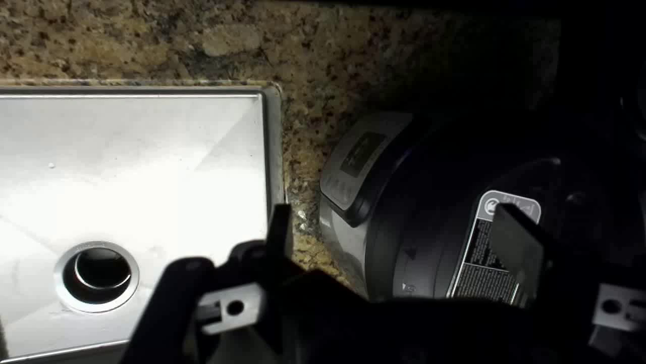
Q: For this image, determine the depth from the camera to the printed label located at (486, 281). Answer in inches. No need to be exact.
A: Estimated at 10 inches.
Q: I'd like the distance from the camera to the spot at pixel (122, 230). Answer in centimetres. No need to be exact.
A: Maybe 56 centimetres.
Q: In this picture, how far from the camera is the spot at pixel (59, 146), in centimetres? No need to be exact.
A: Roughly 51 centimetres.
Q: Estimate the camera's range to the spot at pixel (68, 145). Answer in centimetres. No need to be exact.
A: I'd estimate 52 centimetres.
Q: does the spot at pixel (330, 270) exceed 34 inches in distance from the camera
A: no
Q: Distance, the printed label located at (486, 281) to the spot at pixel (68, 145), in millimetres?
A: Estimated: 549 millimetres.
